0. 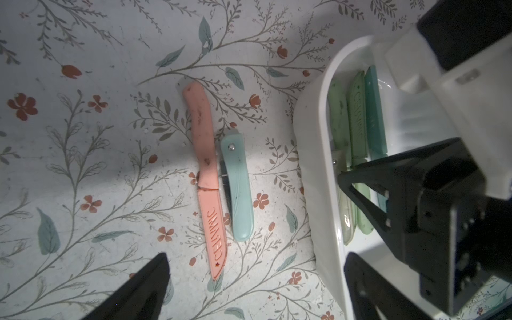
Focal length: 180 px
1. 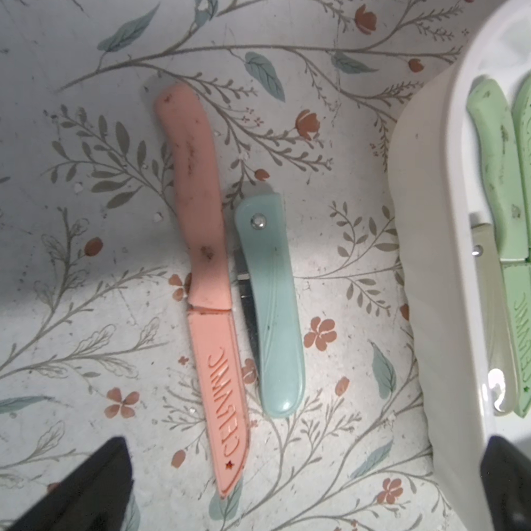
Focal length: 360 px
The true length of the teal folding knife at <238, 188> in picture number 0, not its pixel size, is ten centimetres.
